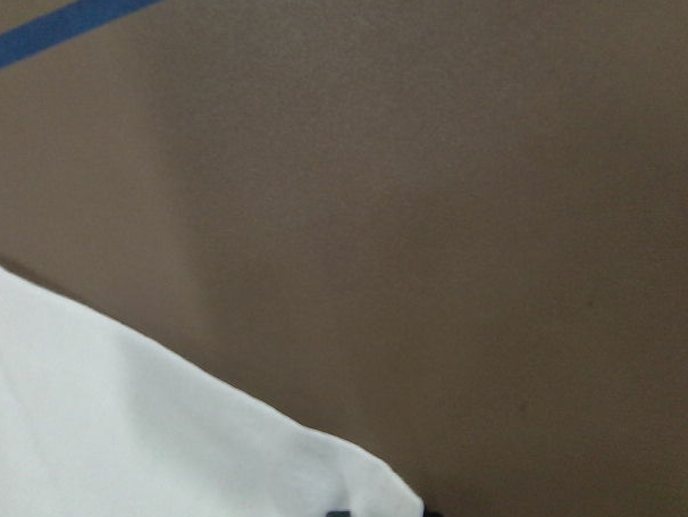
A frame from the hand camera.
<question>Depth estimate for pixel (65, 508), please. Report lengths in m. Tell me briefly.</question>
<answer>Approximately 0.166 m.</answer>
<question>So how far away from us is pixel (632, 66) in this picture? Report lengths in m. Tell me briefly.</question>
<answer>Its depth is about 0.142 m.</answer>
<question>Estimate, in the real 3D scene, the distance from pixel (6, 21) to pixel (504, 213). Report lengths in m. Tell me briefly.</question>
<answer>About 0.163 m apart.</answer>
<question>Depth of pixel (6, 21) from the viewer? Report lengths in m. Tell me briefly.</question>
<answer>I'd say 0.162 m.</answer>
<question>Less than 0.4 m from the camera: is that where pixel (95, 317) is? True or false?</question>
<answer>True.</answer>
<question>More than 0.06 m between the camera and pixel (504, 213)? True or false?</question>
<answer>True.</answer>
